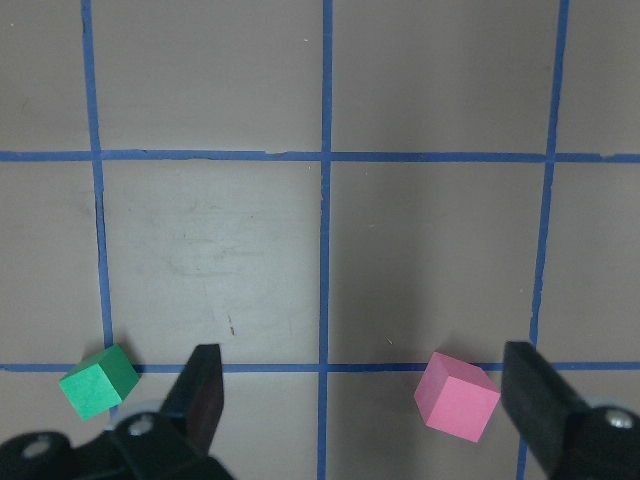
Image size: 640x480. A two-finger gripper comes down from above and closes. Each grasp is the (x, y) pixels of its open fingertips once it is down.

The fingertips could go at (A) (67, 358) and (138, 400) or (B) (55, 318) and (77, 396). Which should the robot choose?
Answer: A

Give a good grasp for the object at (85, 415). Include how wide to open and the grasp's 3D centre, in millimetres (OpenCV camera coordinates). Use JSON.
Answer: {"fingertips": [[69, 357], [139, 397]], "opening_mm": 85, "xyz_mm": [-241, 150, 503]}

